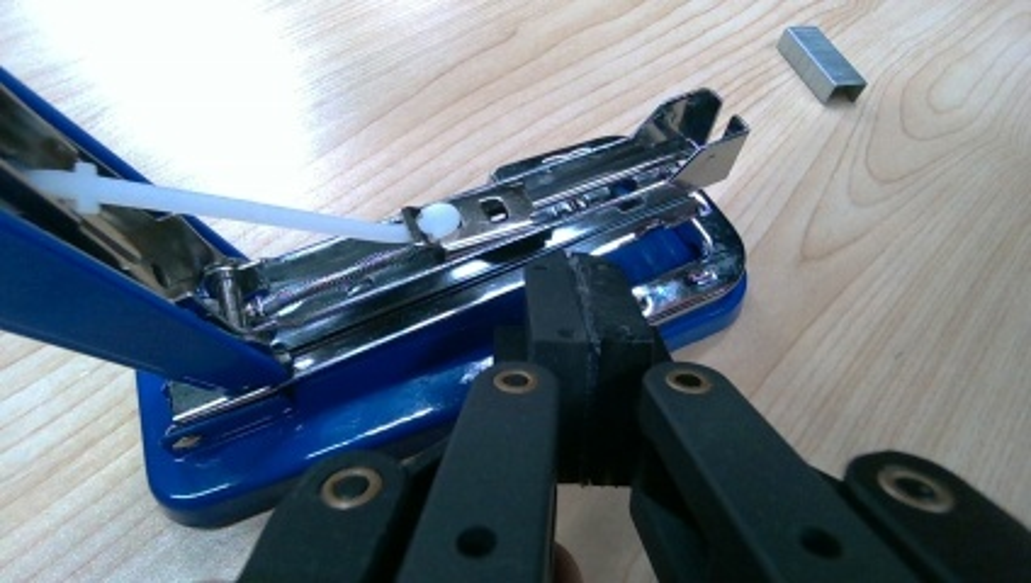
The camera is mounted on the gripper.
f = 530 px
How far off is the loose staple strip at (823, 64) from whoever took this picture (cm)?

18.4 cm

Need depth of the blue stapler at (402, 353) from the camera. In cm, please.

10.1 cm

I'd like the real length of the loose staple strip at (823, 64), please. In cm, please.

3.7 cm

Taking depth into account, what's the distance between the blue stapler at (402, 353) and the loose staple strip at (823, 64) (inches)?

7.1 in

